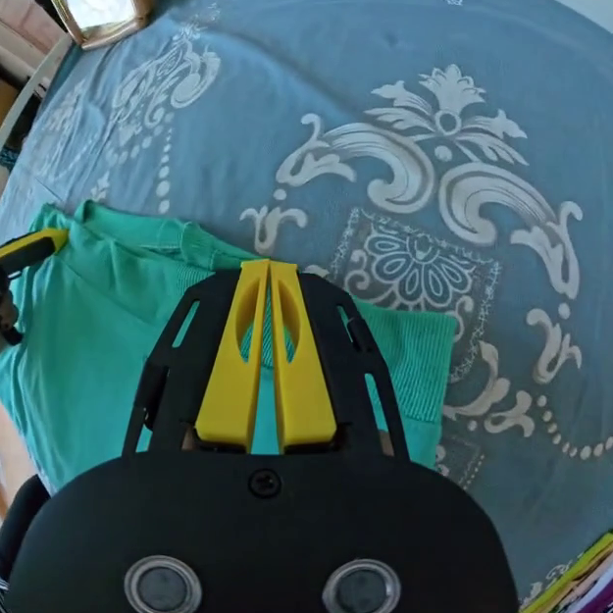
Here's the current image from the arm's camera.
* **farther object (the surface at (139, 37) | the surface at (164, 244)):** The surface at (139, 37)
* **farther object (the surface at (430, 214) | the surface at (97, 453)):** The surface at (97, 453)
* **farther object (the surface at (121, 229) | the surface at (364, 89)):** The surface at (121, 229)
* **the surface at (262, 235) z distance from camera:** 21.3 cm
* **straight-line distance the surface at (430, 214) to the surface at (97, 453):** 37.4 cm
